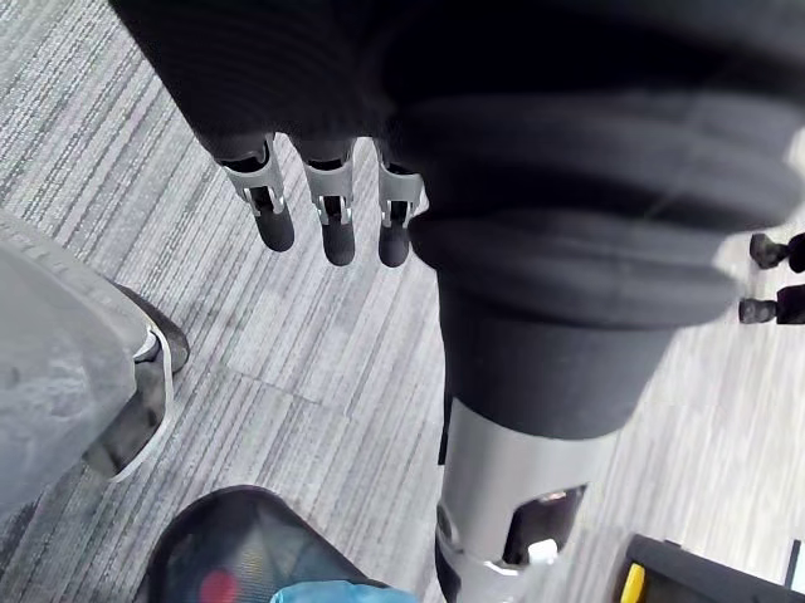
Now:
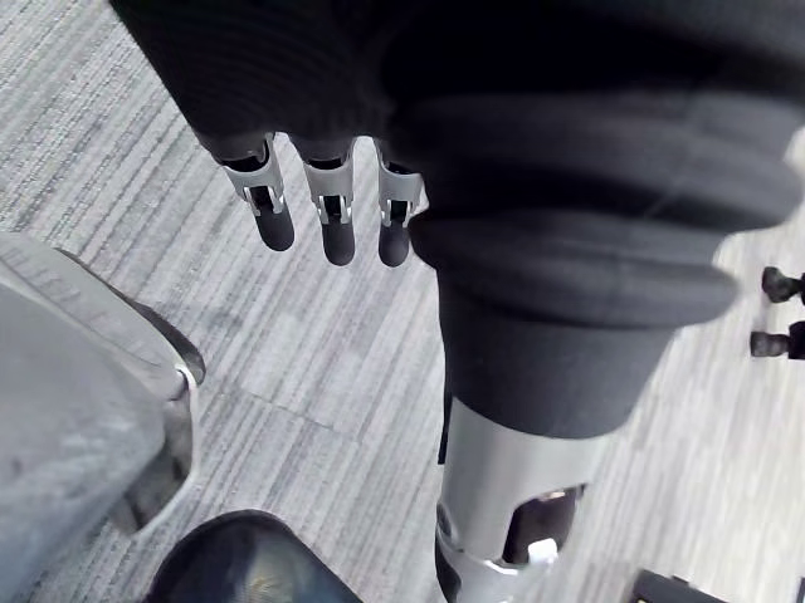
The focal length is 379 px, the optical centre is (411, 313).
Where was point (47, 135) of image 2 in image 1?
[12, 115]
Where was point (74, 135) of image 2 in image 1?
[40, 114]
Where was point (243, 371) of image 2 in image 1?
[228, 349]
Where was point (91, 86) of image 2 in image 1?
[53, 63]
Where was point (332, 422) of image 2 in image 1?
[321, 398]
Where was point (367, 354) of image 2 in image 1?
[353, 329]
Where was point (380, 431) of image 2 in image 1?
[370, 405]
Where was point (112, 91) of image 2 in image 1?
[76, 67]
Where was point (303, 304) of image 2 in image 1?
[285, 281]
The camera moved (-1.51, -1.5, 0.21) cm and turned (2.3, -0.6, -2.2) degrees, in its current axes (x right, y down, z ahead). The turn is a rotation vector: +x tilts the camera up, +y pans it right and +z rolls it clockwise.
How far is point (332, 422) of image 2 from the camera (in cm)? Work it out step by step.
In image 1: (321, 398)
Lens distortion: small
With the camera's turn undone = (321, 398) rotated by (-2.3, 0.6, 2.2) degrees = (321, 410)
Parallax in y = 410 - 422 = -12 px
Pixels from centre = 410 - 313 = 97 px
Depth = (focal length * move down - pixels from centre * move ahead) / parallax = (379 * (-1.5) - 97 * 0.21) / (-12) = (-568.5 - 20.37) / (-12) = -588.87 / (-12) = 49.1 cm
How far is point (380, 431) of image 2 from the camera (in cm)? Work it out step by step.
In image 1: (370, 405)
Lens distortion: small
With the camera's turn undone = (370, 405) rotated by (-2.3, 0.6, 2.2) degrees = (370, 420)
Parallax in y = 420 - 431 = -11 px
Pixels from centre = 420 - 313 = 107 px
Depth = (focal length * move down - pixels from centre * move ahead) / parallax = (379 * (-1.5) - 107 * 0.21) / (-11) = (-568.5 - 22.47) / (-11) = -590.97 / (-11) = 53.7 cm
